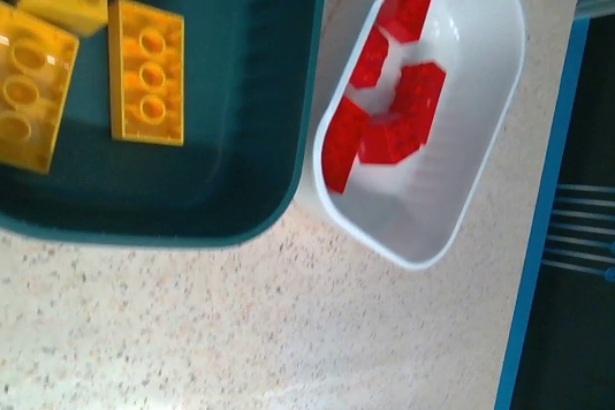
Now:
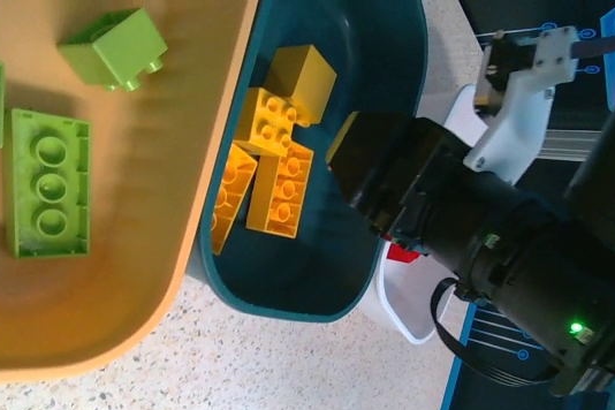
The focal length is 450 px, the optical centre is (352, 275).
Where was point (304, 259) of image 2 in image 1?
[225, 173]
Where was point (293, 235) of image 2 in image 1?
[178, 139]
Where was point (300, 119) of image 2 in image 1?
out of view
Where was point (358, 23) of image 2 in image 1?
out of view
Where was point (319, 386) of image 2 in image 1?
[301, 330]
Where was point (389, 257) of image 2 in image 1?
[371, 162]
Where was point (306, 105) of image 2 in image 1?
out of view
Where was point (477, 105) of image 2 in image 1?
out of view
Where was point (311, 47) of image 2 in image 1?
out of view
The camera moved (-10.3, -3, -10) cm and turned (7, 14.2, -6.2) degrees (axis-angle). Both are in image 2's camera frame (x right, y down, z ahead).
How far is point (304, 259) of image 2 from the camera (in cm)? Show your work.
In image 1: (225, 173)
Lens distortion: small
Corrected for the turn = (225, 173) rotated by (-7, -14.2, 6.2) degrees = (108, 202)
Disparity in x = 108 - 304 = -196 px
Pixels from centre = 108 - 352 = -244 px
Depth = (focal length * move right - pixels from centre * move ahead) / disparity = (450 * (-10.3) - (-244) * (-10)) / (-196) = (-4635 - 2440) / (-196) = -7075 / (-196) = 36.1 cm
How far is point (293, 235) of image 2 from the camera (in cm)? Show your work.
In image 1: (178, 139)
Lens distortion: small
Corrected for the turn = (178, 139) rotated by (-7, -14.2, 6.2) degrees = (58, 157)
Disparity in x = 58 - 293 = -235 px
Pixels from centre = 58 - 352 = -294 px
Depth = (focal length * move right - pixels from centre * move ahead) / disparity = (450 * (-10.3) - (-294) * (-10)) / (-235) = (-4635 - 2940) / (-235) = -7575 / (-235) = 32.2 cm
